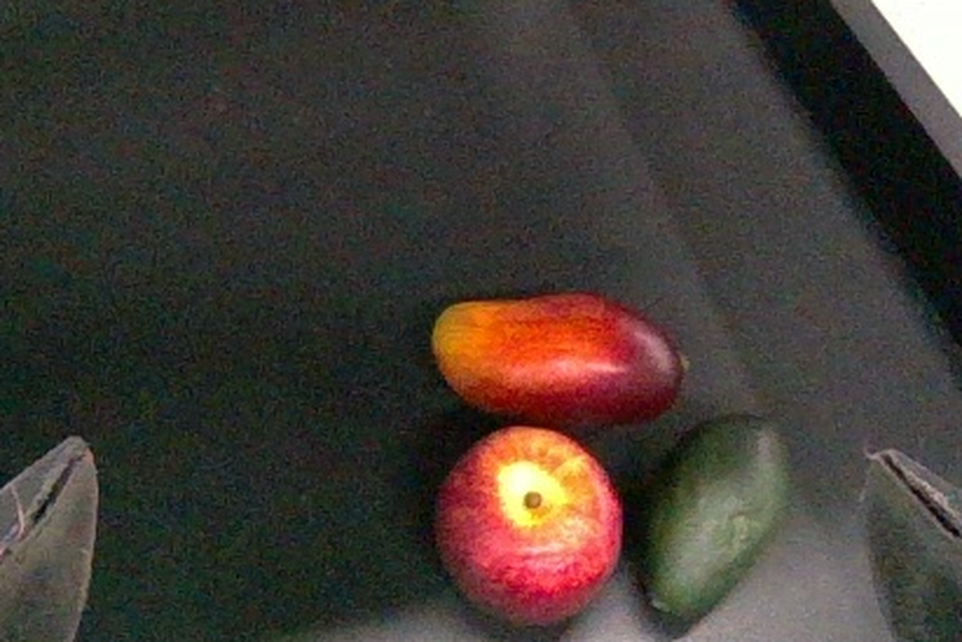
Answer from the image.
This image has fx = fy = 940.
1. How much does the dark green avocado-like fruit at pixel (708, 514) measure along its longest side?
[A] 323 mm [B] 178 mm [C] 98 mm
C
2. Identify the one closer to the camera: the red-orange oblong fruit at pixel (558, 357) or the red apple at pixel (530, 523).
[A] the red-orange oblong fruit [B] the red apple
B
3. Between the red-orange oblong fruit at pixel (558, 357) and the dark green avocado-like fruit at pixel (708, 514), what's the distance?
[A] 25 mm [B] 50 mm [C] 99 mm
C
